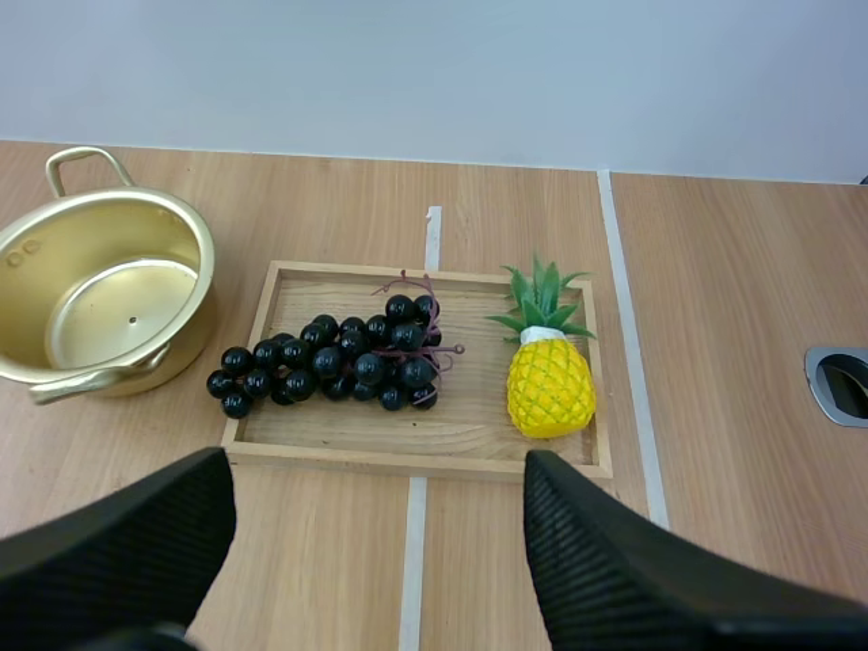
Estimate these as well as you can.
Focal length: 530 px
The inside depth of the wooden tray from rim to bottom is 1.6 centimeters.
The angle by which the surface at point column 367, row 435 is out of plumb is 90°.
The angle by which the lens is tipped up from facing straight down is 30°.
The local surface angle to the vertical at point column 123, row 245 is 13°.
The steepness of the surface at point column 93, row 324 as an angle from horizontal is 4°.
